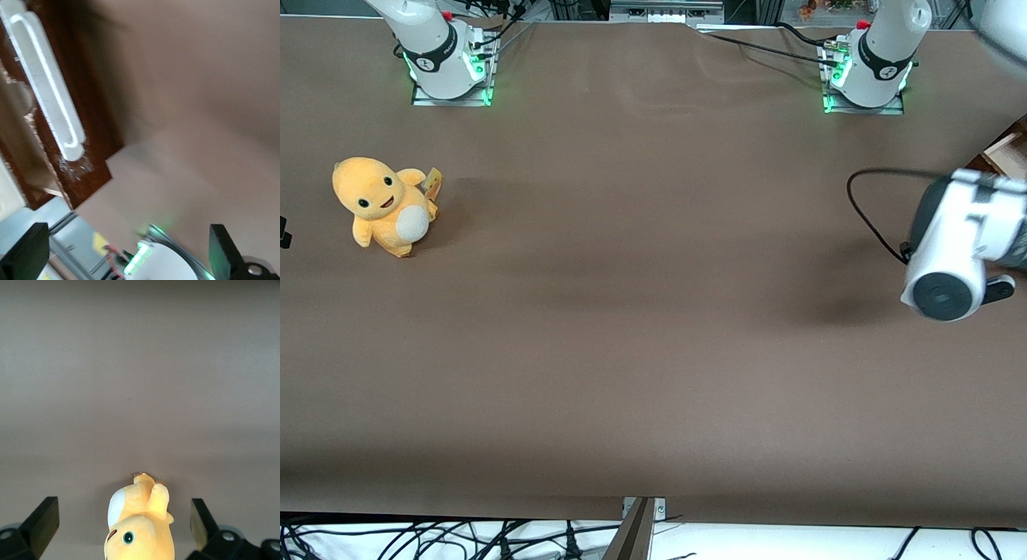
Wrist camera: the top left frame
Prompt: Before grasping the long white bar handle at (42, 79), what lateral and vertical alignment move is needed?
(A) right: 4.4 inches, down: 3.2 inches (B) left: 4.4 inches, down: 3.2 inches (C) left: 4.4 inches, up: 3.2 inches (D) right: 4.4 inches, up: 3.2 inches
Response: (C)

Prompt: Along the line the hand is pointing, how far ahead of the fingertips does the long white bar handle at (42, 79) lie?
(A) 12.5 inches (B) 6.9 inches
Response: (B)

